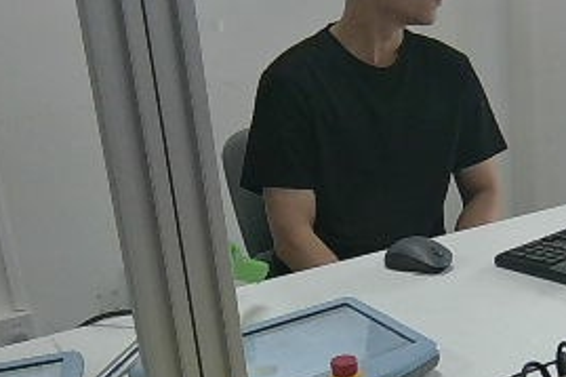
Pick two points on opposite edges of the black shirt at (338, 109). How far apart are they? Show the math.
Actual size ≈ 40.7 cm
Edge pixels: (273, 62), (447, 188)
Apparent size = sqrt((447 - 273)^2 + (188 - 62)^2) = 215 px
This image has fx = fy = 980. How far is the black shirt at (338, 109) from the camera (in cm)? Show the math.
Distance = focal length * actual size / apparent size = 980 * 40.7 / 215 = 185.5 cm
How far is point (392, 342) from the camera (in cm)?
110.5
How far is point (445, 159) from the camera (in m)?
1.89
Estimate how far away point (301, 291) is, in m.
1.37
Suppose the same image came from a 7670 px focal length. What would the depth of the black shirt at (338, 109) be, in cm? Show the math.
Distance = focal length * actual size / apparent size = 7670 * 40.7 / 215 = 1451.9 cm
